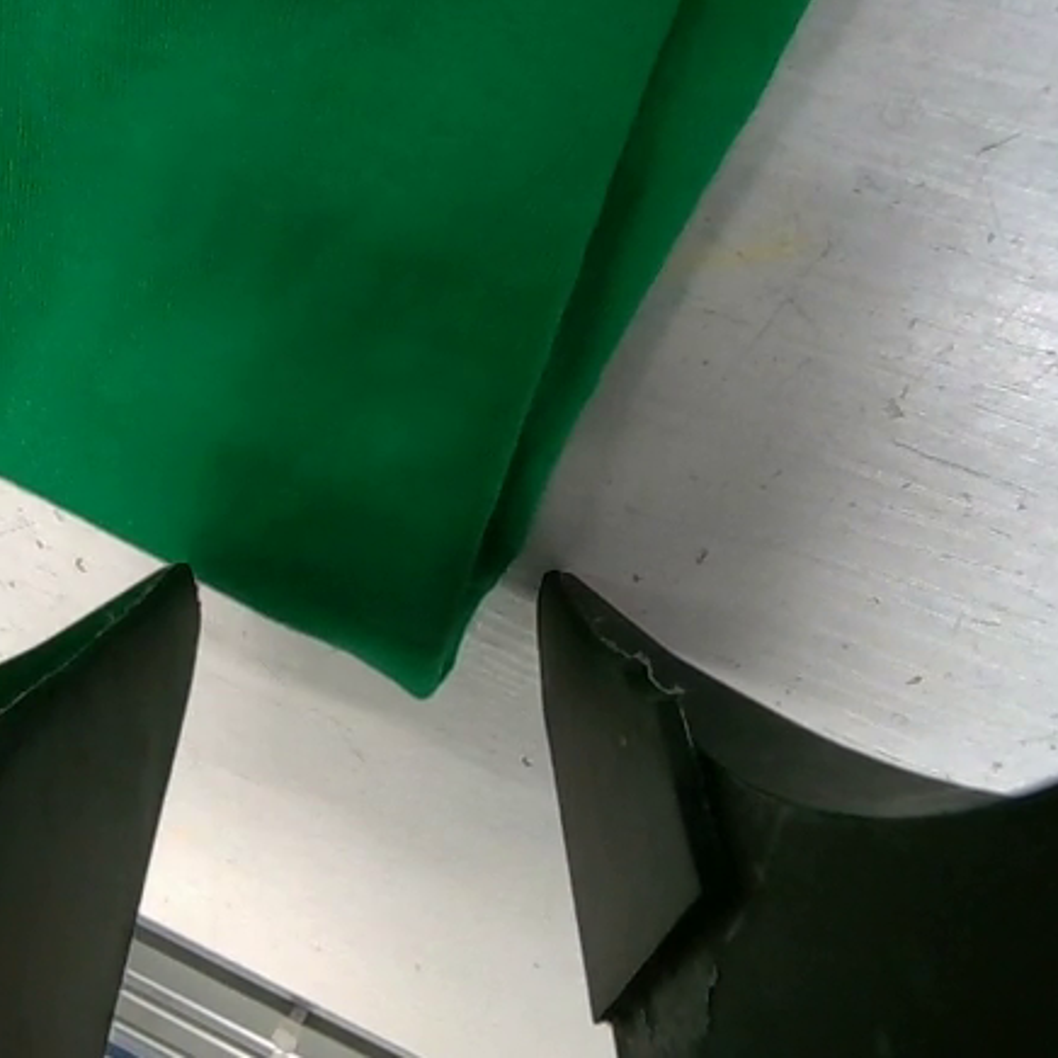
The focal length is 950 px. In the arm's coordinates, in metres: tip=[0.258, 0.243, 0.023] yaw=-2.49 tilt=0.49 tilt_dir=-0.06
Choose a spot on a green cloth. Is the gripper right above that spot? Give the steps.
Green cloth: at (236, 219)
Spot straight below the gripper: (365, 595)
Error right in the picture ≈ -0.014 m
Error up in the picture ≈ 0.060 m
Picture right, in the arm's axes = (cos(yaw), sin(yaw)) = (cos(-2.49), sin(-2.49)) = (-0.795, -0.606)
Picture up, in the arm's axes = (-sin(yaw), cos(yaw)) = (0.606, -0.795)
Move = error right × picture right + error up × picture up = -0.014 × (-0.795, -0.606) + 0.060 × (0.606, -0.795) = (0.047, -0.039) m
Goal = tip + move = (0.258, 0.243) + (0.047, -0.039) = (0.305, 0.204) m
Distance to move = √(0.047² + (-0.039)²) = 0.061 m
Lined up (within 0.02 m)? 0.061 ≥ 0.02, so no
